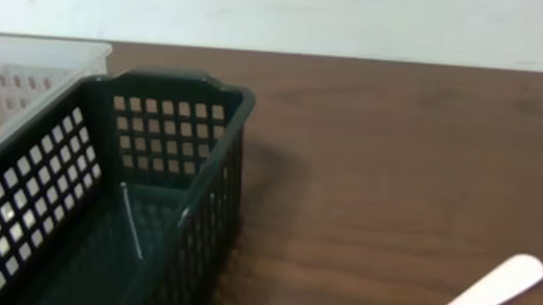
### Compute the depth of the black basket seen at x=97, y=278 in camera coordinates.
342 mm.

### How far from the camera would you say pixel x=147, y=126 is?
394 mm.

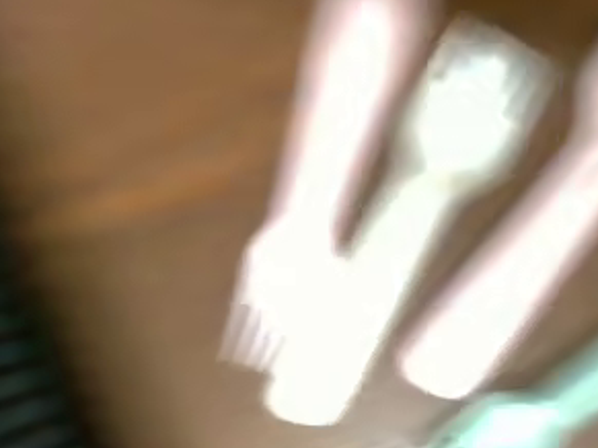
### Compute the depth of the forks seen at x=500, y=440 in camera coordinates.
234 mm.

### How far from the camera would you say pixel x=370, y=292 is?
245 mm.

